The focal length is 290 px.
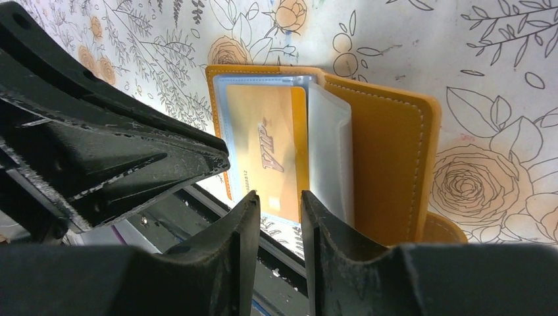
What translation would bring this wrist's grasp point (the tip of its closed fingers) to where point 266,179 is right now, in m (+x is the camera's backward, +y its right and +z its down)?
(-0.033, -0.009, -0.007)

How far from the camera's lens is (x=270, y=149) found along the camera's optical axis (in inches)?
6.71

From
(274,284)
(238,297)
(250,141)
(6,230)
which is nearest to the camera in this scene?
(238,297)

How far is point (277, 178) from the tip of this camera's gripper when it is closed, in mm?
29

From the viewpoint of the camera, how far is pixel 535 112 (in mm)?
101

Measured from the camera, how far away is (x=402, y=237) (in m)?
0.12

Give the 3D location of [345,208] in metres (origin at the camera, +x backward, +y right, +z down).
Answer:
(-0.126, 0.028, 0.021)

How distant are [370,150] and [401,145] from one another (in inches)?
0.55

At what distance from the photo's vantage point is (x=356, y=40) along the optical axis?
12.8cm

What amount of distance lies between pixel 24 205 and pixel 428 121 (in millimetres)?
174

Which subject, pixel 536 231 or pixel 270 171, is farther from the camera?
pixel 270 171

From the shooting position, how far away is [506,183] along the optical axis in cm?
11.4

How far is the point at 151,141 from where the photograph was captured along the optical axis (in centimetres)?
14.0

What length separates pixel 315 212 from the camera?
0.11 m

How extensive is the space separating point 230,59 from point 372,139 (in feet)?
0.35

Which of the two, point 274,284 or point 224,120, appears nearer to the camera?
point 224,120

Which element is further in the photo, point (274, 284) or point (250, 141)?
point (274, 284)

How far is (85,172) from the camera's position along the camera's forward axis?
5.60 inches

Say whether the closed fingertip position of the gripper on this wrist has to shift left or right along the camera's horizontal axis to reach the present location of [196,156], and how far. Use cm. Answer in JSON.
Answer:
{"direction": "left", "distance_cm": 4.5}

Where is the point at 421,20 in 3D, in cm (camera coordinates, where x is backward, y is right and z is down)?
(-11.1, 5.5, -5.5)

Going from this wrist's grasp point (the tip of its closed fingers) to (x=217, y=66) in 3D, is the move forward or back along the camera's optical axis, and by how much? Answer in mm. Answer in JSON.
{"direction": "forward", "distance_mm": 26}

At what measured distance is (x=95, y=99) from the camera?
0.440 feet

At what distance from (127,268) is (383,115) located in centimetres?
10.1

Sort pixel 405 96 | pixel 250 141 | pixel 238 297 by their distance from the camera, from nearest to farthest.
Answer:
pixel 238 297 < pixel 405 96 < pixel 250 141

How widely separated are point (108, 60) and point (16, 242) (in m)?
0.20

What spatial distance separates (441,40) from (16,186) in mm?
190

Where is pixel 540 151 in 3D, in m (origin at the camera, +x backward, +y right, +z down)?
(-0.104, 0.095, -0.004)
